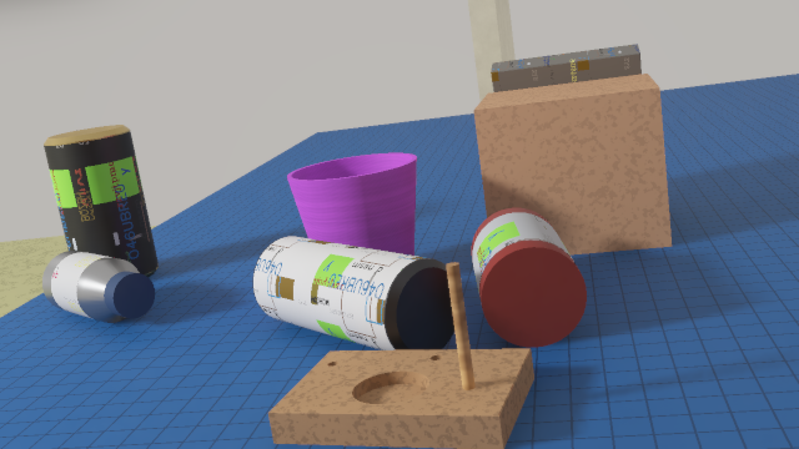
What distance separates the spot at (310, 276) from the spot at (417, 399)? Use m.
0.14 m.
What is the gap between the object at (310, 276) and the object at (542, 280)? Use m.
0.01 m.
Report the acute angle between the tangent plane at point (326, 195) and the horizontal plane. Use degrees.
81°.
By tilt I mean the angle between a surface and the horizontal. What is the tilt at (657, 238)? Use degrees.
90°.
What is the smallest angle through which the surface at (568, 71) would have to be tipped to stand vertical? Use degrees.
14°.
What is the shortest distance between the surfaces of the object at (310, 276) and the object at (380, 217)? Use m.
0.02 m.
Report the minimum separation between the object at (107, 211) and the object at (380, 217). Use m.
0.16 m.
